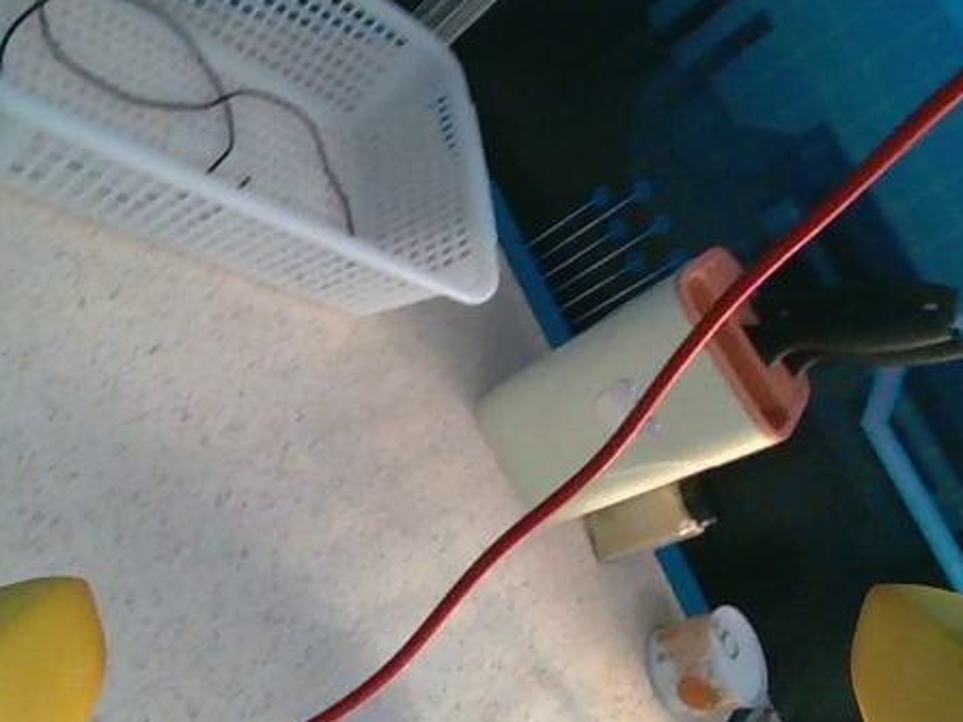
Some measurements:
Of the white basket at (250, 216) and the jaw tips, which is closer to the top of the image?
the white basket at (250, 216)
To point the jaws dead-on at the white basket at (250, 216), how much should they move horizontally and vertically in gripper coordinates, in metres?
left 0.127 m, then down 0.089 m
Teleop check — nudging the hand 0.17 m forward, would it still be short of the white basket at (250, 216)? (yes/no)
yes
